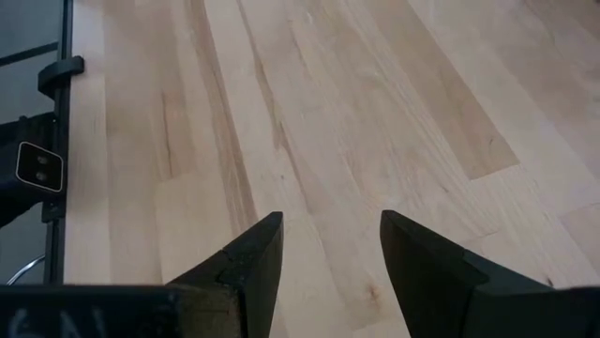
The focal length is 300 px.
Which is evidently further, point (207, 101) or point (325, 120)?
point (207, 101)

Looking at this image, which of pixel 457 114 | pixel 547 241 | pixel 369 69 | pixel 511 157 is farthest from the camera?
pixel 369 69

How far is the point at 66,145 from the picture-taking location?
0.333 meters

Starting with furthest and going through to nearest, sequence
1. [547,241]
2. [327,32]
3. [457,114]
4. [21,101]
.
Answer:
[21,101] > [327,32] > [457,114] > [547,241]

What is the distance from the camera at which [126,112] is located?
1.120 ft

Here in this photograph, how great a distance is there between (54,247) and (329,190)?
0.268 meters

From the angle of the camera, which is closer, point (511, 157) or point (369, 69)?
point (511, 157)

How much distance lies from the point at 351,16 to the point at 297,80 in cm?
10.9

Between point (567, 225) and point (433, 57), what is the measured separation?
0.641ft

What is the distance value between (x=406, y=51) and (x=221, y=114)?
0.690 feet

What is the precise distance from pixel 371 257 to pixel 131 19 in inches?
16.81

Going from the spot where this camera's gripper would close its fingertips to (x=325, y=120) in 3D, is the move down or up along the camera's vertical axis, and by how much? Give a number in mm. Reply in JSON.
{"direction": "up", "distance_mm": 69}

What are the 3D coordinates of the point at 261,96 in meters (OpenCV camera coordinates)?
(-0.043, -0.080, 0.326)

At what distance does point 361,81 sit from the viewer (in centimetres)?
31.8

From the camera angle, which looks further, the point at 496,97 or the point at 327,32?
the point at 327,32

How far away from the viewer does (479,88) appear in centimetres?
29.7

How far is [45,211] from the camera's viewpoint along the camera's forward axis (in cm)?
30.2

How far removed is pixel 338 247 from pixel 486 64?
24.0 cm

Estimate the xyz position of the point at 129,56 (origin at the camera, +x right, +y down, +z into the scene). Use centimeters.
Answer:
(-21.4, -14.3, 37.7)

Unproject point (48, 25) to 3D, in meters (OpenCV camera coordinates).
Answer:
(-0.355, -0.204, 0.422)

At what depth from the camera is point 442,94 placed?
0.983 feet

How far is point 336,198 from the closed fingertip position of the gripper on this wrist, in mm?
163

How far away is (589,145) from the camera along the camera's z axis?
0.261m

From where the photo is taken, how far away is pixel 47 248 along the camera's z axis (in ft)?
0.942

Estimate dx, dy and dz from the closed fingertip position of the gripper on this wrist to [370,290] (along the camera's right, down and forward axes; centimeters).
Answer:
(4.4, 7.5, 12.8)

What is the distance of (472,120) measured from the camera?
0.284 meters

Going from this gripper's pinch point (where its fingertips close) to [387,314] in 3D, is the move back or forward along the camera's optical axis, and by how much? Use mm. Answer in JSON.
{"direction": "forward", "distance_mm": 120}
